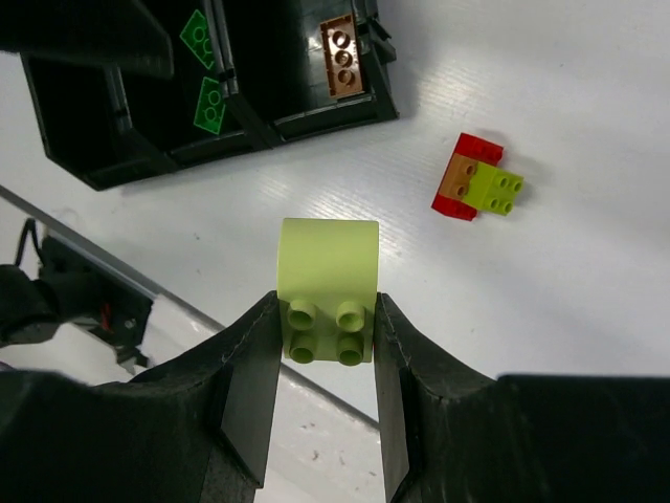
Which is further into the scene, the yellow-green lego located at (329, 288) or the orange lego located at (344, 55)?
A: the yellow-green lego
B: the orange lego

B

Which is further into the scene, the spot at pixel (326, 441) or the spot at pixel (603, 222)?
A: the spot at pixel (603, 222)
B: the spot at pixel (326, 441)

B

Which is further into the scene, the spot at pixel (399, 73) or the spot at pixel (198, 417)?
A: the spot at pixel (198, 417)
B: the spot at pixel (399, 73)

B

